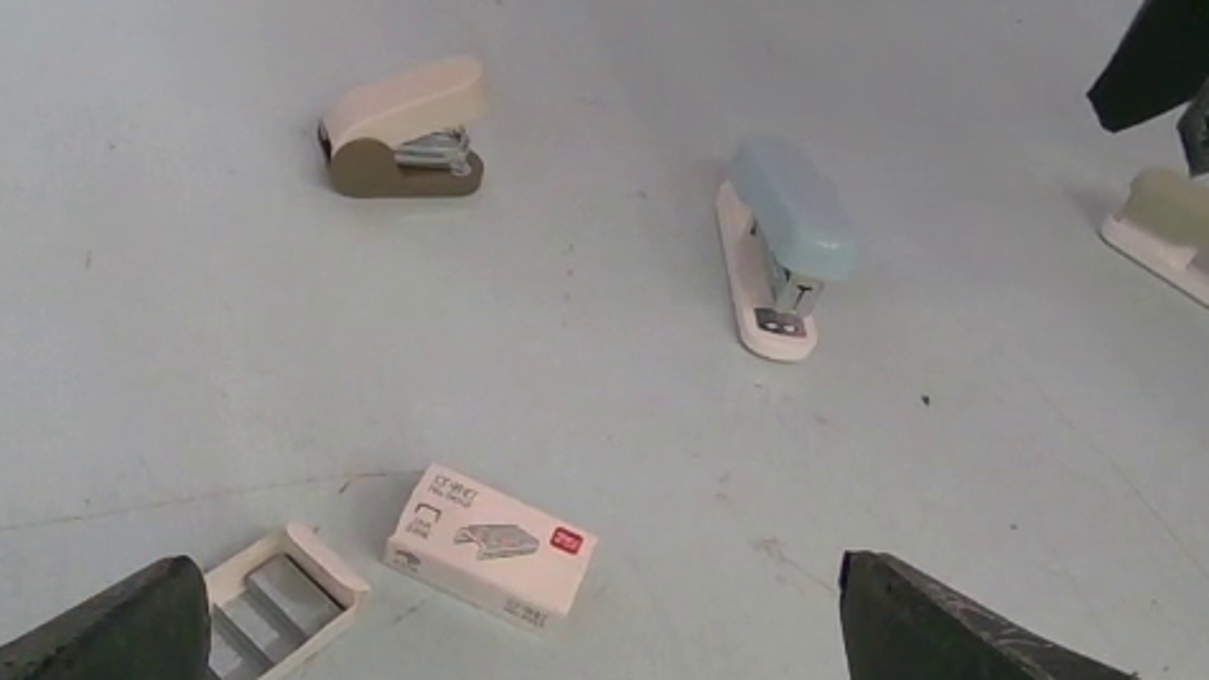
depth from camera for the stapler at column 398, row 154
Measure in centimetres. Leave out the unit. 42
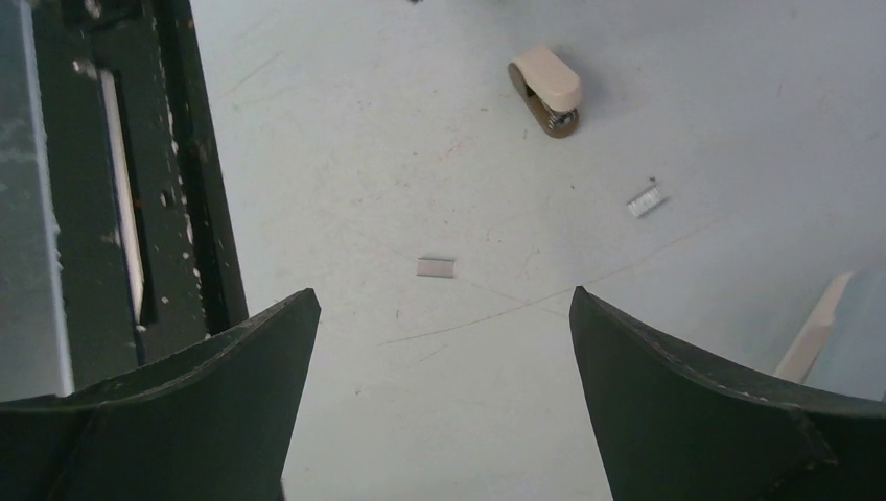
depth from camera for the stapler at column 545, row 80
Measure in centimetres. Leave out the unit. 30
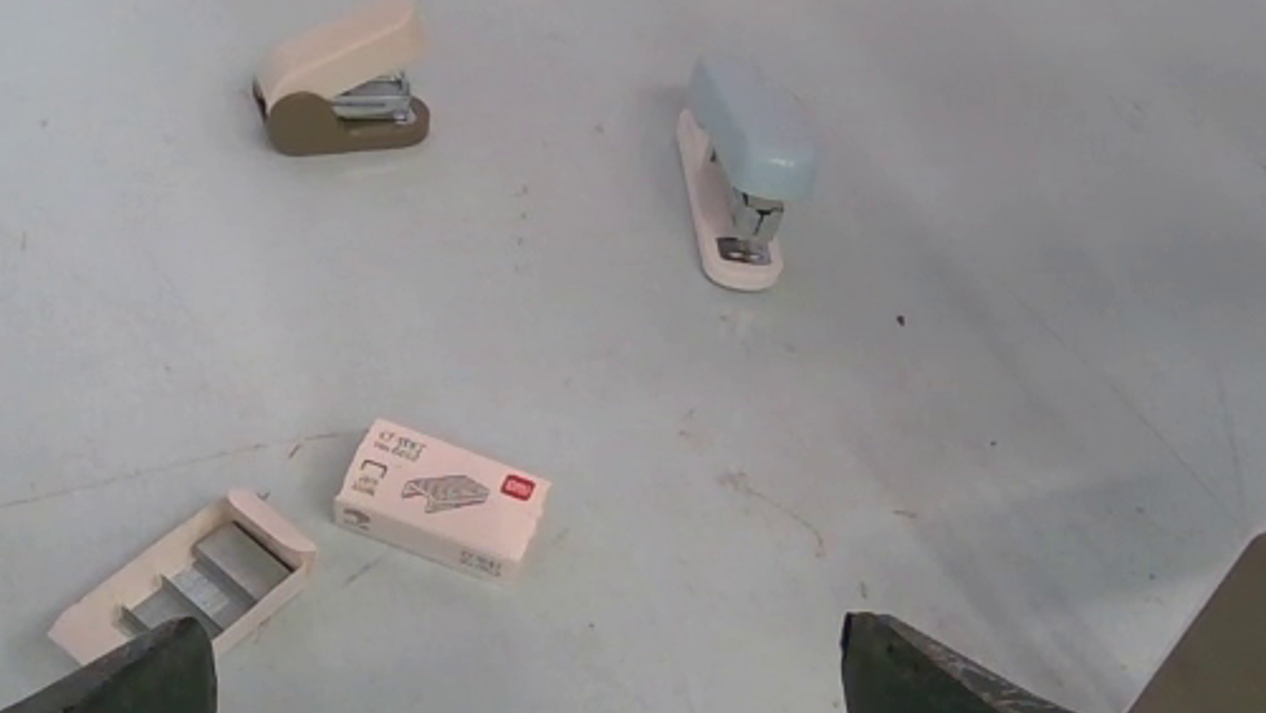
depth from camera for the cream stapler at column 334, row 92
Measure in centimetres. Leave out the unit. 40
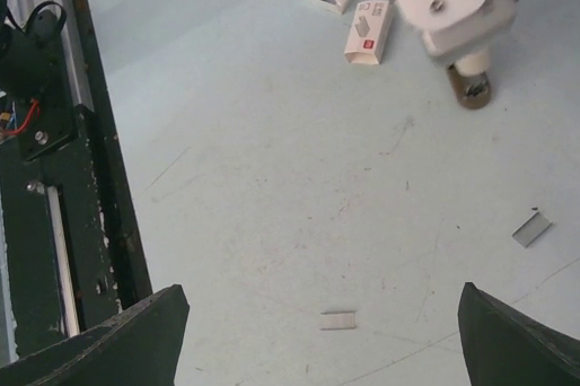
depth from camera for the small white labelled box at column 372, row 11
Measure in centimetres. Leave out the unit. 43
